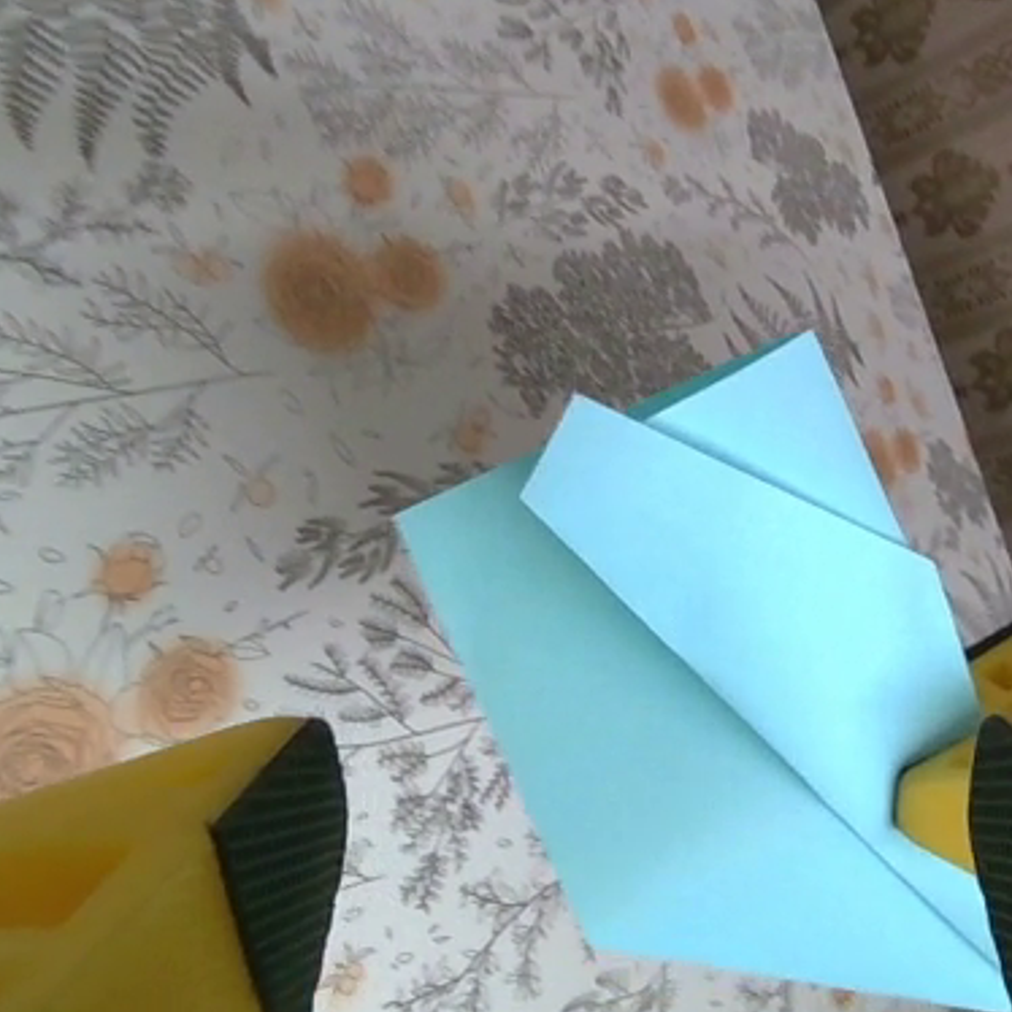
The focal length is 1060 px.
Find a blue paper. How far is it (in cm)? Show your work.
Position in the image: (702, 639)
Endpoints: (537, 823), (952, 631)
Apparent size = sqrt((952 - 537)^2 + (823 - 631)^2) = 457 px
True size: about 9.7 cm
Depth = focal length * true size / apparent size = 1060 * 9.7 / 457 = 22.5 cm
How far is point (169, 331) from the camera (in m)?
0.331
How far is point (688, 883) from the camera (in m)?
0.222
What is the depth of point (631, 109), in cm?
55.3
